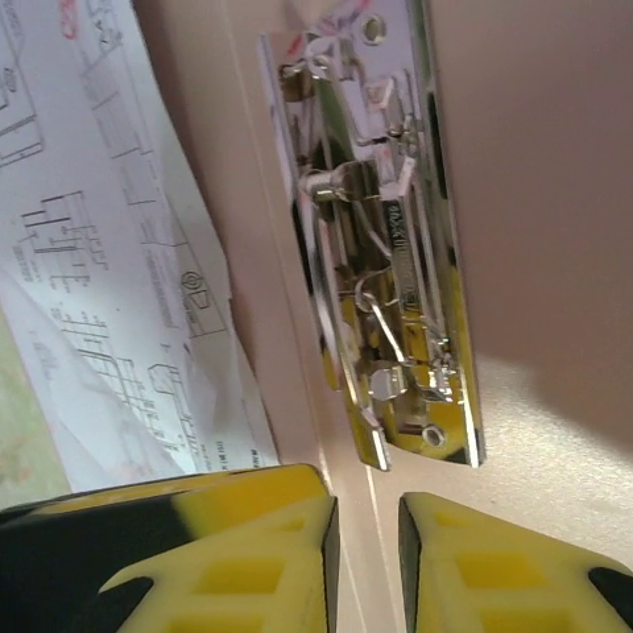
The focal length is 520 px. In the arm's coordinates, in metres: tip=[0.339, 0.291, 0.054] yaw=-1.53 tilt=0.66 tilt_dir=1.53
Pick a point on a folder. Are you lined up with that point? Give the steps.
Folder: at (595, 198)
Where the gripper would land if lowered straight down: (455, 434)
Offset right in the image ≈ 0.022 m
Offset up in the image ≈ 0.054 m
Image right, in the arm's axes = (cos(yaw), sin(yaw)) = (cos(-1.53), sin(-1.53)) = (0.041, -0.999)
Image up, in the arm's axes = (-sin(yaw), cos(yaw)) = (0.999, 0.041)
Move = offset right · image right + offset up · image up = 0.022 · (0.041, -0.999) + 0.054 · (0.999, 0.041) = (0.055, -0.020) m
New position = tip + move = (0.339, 0.291) + (0.055, -0.020) = (0.394, 0.271) m
Distance to move = √(0.055² + (-0.020)²) = 0.059 m
Lined up (within 0.02 m)? 0.059 ≥ 0.02, so no
